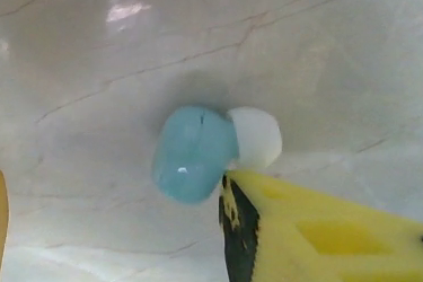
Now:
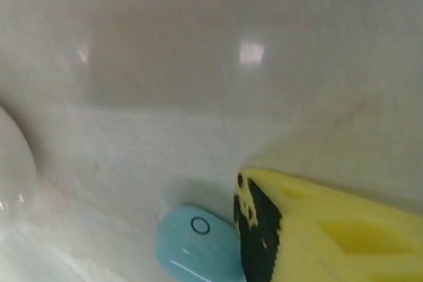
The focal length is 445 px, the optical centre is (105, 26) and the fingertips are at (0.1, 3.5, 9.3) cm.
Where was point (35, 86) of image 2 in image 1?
out of view
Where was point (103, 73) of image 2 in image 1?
[16, 72]
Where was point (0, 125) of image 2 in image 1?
out of view
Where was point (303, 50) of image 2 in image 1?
out of view
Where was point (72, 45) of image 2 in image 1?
out of view
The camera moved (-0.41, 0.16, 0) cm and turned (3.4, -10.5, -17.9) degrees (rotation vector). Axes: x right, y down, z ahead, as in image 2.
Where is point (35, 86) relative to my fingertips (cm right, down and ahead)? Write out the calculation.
In image 1: out of view, so can't triangulate
Depth ≈ 10.8 cm
Right of the camera = (x − centre x) × depth ÷ focal length = (35 − 105) × 10.8 ÷ 445 = -1.7 cm
Down from the camera = (y − centre y) × depth ÷ focal length = (86 − 26) × 10.8 ÷ 445 = 1.5 cm
From the fingertips = (right, down, depth) − fingertips = (-1.7, 1.5, 10.8) − (0.1, 3.5, 9.3) = (-1.8, -2.0, 1.5) cm
Would closing now pinch that exact spot? no
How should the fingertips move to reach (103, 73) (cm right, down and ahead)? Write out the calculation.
In image 1: (16, 72)
Lens distortion: small
Corrected for the turn = (16, 72) rotated by (-3.4, 10.5, 17.9) degrees = (83, 81)
Parallax in x = 83 − 103 = -20 px
Pixels from centre = 83 − 105 = -22 px
Depth = (focal length × move right − pixels from centre × move ahead) ÷ parallax = (445 × (-0.41) − (-22) × 0) ÷ (-20) = (-182.45 − 0) ÷ (-20) = -182.45 ÷ (-20) = 9.1 cm
Right of the camera = (x − centre x) × depth ÷ focal length = (103 − 105) × 9.1 ÷ 445 = 0.0 cm
Down from the camera = (y − centre y) × depth ÷ focal length = (73 − 26) × 9.1 ÷ 445 = 1.0 cm
From the fingertips = (right, down, depth) − fingertips = (0.0, 1.0, 9.1) − (0.1, 3.5, 9.3) = (-0.1, -2.5, -0.2) cm
Would closing now pinch that exact spot? no
